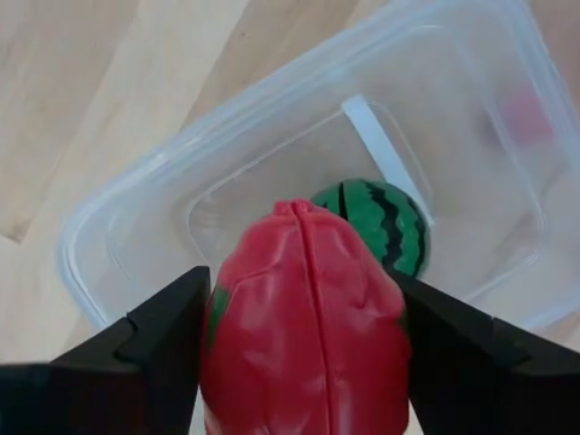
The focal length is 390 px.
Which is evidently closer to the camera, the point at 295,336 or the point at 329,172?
the point at 295,336

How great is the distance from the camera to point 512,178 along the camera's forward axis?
8.72 inches

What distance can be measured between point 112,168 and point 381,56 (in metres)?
0.151

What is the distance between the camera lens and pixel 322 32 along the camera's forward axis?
200 millimetres

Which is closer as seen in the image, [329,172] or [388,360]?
[388,360]

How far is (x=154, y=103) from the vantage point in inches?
7.79

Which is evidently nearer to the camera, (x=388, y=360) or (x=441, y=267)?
(x=388, y=360)

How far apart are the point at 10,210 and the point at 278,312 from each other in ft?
0.634

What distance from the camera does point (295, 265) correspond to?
8.2cm

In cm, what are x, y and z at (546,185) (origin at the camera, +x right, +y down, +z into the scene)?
(14.1, -1.8, 22.4)

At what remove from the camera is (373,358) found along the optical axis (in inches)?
3.11

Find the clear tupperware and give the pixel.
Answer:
[92,230]

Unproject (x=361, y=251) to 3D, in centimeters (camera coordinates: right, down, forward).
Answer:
(1.6, 0.8, 8.8)

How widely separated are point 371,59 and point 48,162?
177mm

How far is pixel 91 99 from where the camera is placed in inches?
7.66

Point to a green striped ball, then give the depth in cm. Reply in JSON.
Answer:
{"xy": [378, 224], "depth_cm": 16.3}

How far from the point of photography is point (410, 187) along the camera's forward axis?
8.58 inches

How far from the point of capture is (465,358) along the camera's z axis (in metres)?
0.070

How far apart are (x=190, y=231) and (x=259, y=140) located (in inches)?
2.42
